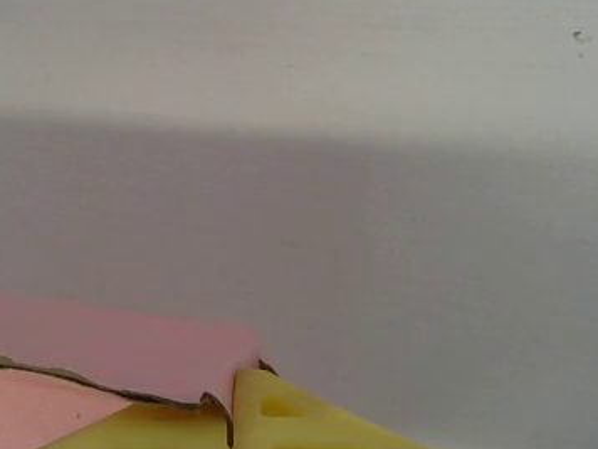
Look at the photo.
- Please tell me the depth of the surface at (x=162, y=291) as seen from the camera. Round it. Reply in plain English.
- Estimated at 22 cm.
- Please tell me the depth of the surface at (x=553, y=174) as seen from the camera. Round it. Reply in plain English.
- Estimated at 22 cm.
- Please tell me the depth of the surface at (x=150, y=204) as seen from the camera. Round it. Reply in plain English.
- Estimated at 23 cm.
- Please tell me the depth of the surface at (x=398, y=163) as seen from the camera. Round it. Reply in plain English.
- Estimated at 22 cm.
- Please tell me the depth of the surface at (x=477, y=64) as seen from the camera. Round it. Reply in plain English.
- Estimated at 23 cm.
